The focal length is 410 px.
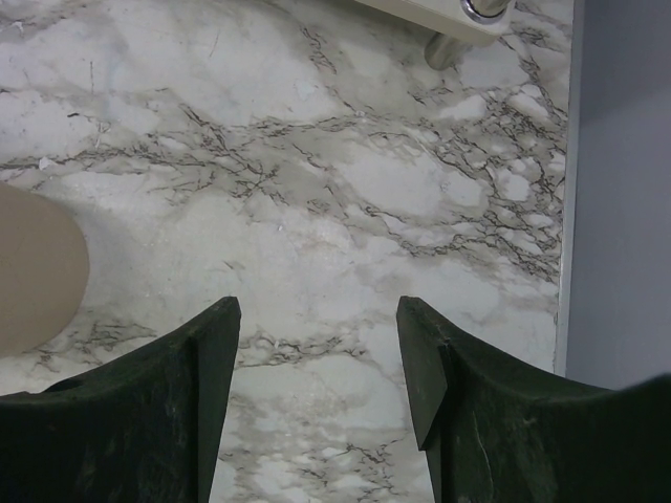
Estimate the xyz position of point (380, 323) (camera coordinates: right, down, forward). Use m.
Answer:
(0.030, 0.050, 0.295)

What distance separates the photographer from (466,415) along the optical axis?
0.077 meters

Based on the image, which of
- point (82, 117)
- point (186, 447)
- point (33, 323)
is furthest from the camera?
point (82, 117)

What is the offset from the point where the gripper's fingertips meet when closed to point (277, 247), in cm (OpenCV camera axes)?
(-3.5, -2.2, 13.6)

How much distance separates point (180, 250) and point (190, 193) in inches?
1.54

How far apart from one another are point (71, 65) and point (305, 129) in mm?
158

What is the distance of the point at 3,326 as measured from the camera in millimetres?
190

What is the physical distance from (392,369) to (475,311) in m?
0.076

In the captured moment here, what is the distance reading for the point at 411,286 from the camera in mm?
300

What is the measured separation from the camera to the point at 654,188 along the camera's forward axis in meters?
0.288

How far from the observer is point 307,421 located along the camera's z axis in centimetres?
28.2

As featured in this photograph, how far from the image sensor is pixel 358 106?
0.301 metres

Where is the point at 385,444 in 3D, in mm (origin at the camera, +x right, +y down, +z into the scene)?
(34, 136, 291)

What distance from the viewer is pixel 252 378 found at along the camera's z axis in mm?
277

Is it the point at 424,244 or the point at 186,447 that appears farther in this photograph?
the point at 424,244

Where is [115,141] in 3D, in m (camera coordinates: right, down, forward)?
(-0.146, -0.074, 0.270)

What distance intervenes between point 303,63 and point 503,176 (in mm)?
173

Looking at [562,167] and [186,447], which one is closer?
[186,447]

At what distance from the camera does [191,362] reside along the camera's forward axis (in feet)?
0.320

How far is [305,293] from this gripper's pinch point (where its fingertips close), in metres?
0.139

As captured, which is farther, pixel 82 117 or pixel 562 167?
pixel 562 167

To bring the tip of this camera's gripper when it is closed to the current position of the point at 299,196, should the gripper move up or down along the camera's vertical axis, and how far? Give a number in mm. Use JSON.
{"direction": "up", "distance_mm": 58}

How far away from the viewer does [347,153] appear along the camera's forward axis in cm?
29.7

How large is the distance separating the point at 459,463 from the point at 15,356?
28.3cm

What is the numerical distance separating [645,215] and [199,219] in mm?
313

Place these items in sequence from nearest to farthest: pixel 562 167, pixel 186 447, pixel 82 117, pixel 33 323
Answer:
pixel 186 447, pixel 33 323, pixel 82 117, pixel 562 167

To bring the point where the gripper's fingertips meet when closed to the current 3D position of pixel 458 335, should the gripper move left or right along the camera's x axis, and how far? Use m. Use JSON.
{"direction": "right", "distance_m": 0.037}
